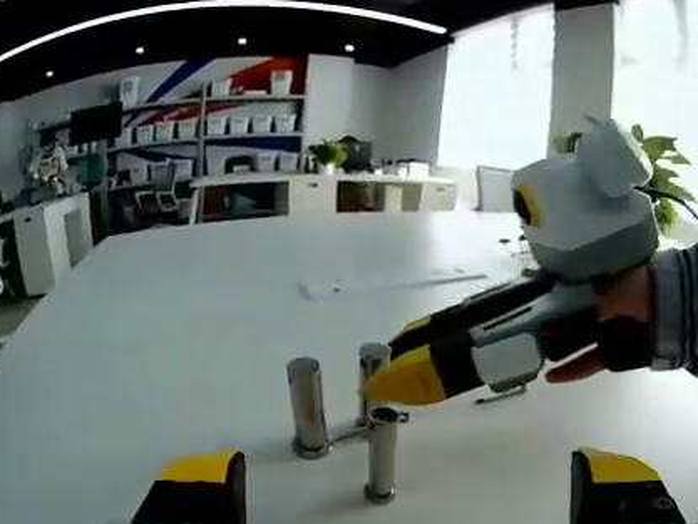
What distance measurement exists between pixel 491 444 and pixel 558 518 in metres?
0.075

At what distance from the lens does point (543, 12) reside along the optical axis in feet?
8.307

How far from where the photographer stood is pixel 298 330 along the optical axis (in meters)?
0.370

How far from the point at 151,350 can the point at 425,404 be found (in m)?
0.284

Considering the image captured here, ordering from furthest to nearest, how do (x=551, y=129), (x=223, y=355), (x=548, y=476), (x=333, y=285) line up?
(x=551, y=129) > (x=333, y=285) > (x=223, y=355) > (x=548, y=476)

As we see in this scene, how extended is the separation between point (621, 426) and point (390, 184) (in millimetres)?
3554

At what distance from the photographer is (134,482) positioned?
163 millimetres

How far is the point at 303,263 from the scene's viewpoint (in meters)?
0.590

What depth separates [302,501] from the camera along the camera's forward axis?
168 mm

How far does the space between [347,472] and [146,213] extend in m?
4.899

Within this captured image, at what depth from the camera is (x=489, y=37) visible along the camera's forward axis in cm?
333.2

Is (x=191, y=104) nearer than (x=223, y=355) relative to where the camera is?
No

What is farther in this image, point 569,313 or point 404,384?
point 404,384

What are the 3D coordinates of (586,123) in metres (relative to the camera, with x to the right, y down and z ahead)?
(1.820, -1.178, 2.206)

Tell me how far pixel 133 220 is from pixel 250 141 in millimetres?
1979

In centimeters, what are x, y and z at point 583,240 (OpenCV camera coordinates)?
(10.7, -1.3, 13.9)

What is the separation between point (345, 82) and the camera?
5.255m

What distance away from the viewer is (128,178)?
4.320 meters

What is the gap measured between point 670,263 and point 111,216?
536.6cm

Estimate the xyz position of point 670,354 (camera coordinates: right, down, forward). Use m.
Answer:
(0.159, 0.042, 0.118)

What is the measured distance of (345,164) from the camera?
148.19 inches

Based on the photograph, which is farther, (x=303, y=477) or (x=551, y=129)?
(x=551, y=129)

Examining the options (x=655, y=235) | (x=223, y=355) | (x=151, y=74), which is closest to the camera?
(x=655, y=235)
